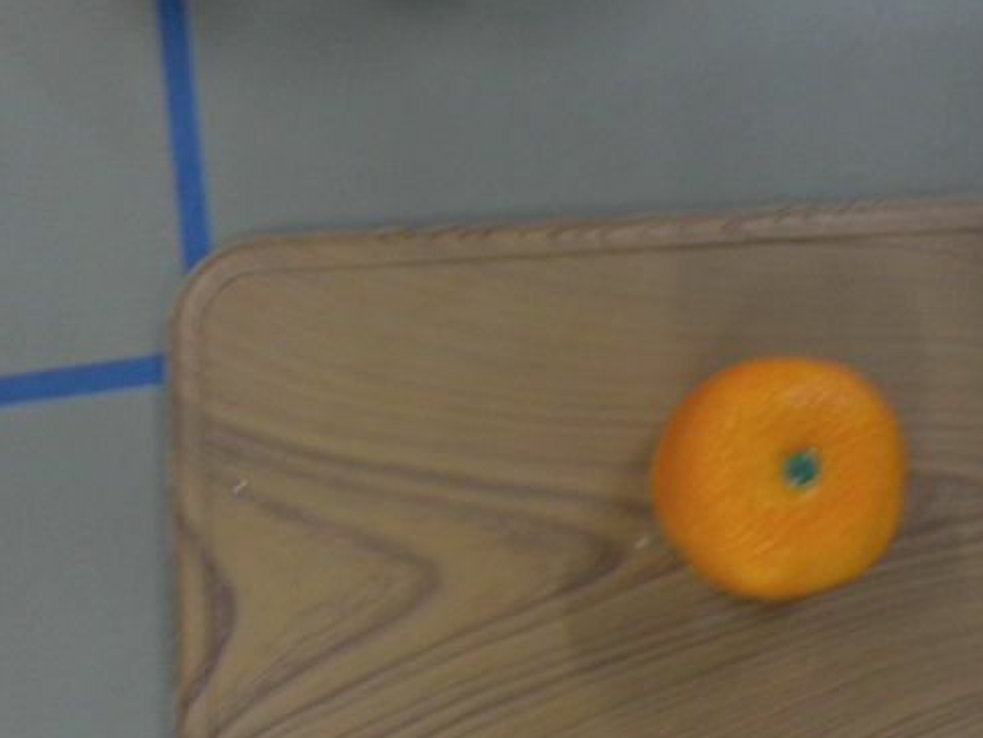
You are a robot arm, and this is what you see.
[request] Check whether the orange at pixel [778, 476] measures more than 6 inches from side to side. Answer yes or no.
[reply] No.
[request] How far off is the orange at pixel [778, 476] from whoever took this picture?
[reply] About 25.7 centimeters.
